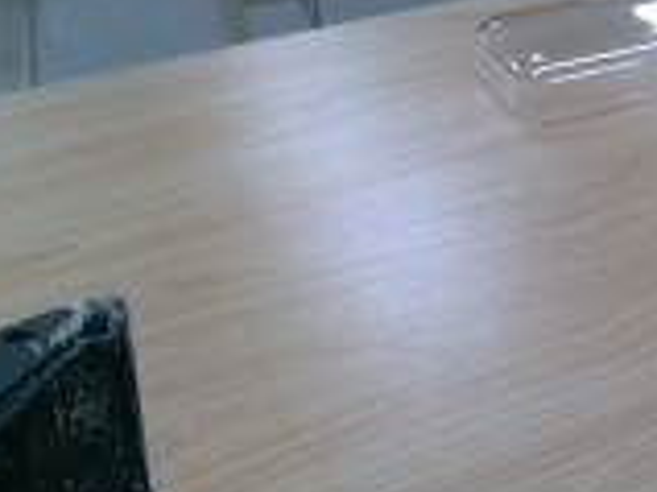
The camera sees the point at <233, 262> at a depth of 16.3 inches.
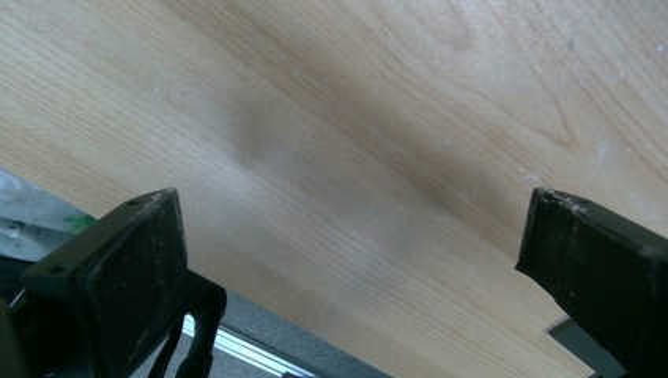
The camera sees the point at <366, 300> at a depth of 5.5 inches.
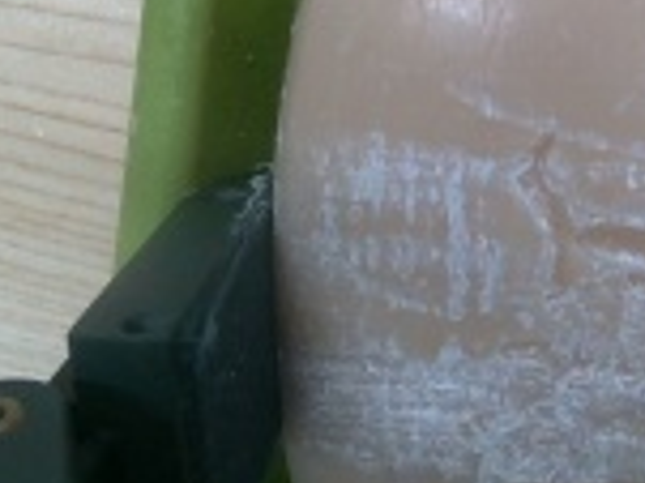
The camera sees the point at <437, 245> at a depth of 2.8 inches.
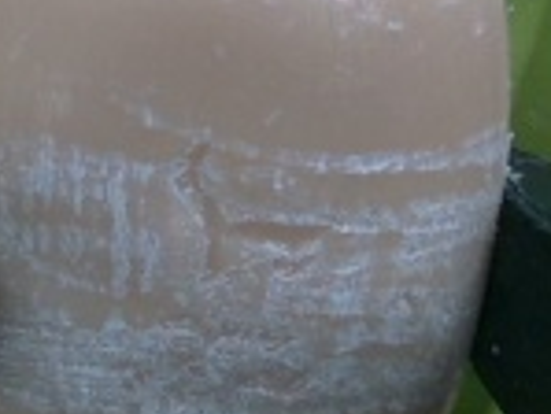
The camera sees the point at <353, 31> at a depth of 2.7 inches.
